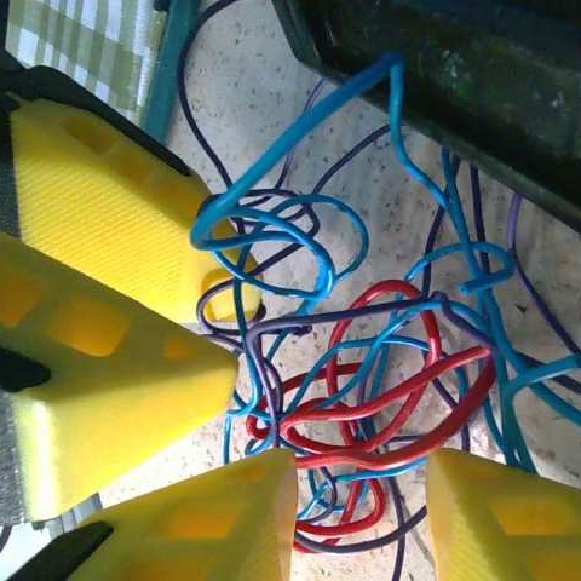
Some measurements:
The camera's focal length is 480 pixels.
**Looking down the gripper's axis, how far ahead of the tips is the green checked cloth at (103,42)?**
Looks like 24.8 cm.

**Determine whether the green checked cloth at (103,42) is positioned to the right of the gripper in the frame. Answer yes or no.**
No.

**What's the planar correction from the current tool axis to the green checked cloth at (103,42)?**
Shift 15.2 cm left and 8.4 cm up.

